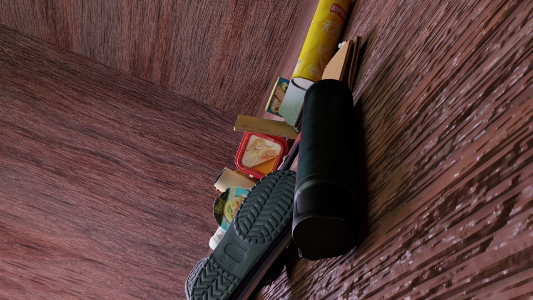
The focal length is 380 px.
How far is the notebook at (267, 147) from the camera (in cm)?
115.1
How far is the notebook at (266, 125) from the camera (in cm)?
93.1
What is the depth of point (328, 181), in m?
0.409
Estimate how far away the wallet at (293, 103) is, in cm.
92.0
